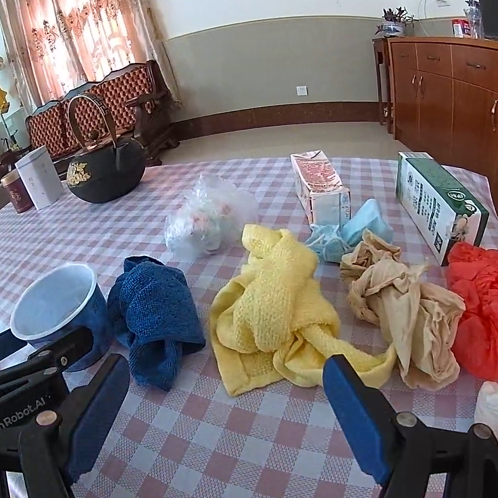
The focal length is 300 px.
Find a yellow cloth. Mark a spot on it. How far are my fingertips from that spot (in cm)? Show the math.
Where the fingertips would meet: pixel (227, 359), depth ≈ 12.9 cm
Yellow cloth: pixel (273, 328), depth ≈ 15.0 cm
Ahead = object depth - fingertip depth = 15.0 - 12.9 = 2.1 cm
Right of the fingertips ≈ 2.4 cm
Down from the fingertips ≈ -1.1 cm
Distance = sqrt(ahead^2 + right^2 + down^2) = sqrt(2.1^2 + 2.4^2 + (-1.1)^2) = 3.4 cm
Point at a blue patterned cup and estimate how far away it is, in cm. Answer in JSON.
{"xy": [66, 299], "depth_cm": 23.9}
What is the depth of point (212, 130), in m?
2.40
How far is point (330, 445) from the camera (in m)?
0.13
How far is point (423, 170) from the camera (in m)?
0.21
